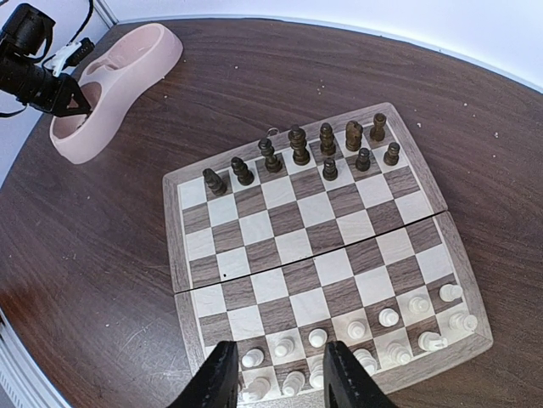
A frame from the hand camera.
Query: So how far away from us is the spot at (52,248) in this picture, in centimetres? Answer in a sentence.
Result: In this image, the depth of the spot at (52,248) is roughly 36.2 centimetres.
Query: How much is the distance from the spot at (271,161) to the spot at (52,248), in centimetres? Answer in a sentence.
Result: Taking depth into account, the spot at (271,161) and the spot at (52,248) are 38.1 centimetres apart.
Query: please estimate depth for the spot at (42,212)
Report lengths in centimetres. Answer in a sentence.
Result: The spot at (42,212) sits 39.5 centimetres from the camera.
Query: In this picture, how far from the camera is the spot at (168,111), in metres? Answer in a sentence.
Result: From the viewpoint of this photo, the spot at (168,111) is 0.406 metres away.
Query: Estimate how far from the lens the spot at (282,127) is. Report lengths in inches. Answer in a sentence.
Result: The distance between the lens and the spot at (282,127) is 13.8 inches.
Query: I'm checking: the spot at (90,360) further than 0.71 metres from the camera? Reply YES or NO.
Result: NO.
